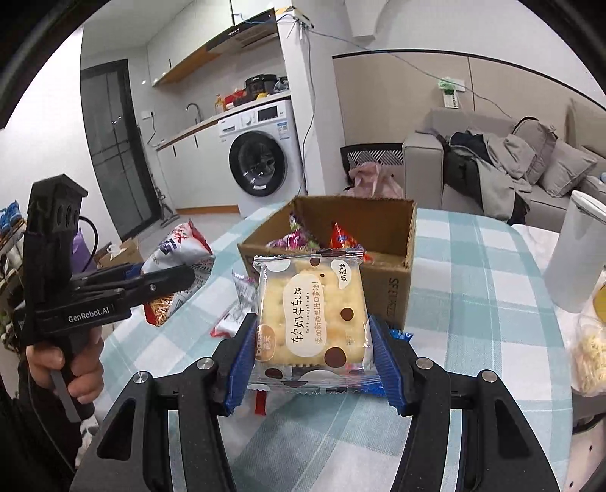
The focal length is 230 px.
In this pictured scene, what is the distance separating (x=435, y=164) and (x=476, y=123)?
2.607 ft

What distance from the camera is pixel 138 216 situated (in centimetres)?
195.3

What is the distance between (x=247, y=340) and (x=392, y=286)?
14.3 centimetres

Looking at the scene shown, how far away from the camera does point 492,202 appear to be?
78.7 centimetres

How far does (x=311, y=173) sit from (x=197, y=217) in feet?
4.630

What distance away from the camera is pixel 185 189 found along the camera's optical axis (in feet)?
6.831

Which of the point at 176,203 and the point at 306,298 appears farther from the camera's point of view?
the point at 176,203

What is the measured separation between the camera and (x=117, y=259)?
3.356 ft

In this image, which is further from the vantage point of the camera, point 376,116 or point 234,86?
point 234,86

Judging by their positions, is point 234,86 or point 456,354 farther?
point 234,86

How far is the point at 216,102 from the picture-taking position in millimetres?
1760

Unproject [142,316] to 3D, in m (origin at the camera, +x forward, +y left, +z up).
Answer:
(0.336, 0.317, -0.101)

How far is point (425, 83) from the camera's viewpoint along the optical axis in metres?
1.182

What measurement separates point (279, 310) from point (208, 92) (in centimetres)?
275.7

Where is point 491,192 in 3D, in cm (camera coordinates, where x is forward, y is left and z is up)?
(78.7, -79.8, 31.2)

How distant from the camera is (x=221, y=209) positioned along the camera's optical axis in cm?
203.1

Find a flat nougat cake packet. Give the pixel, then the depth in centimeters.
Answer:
(313, 322), 11.4 centimeters

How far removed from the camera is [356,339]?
0.108 m
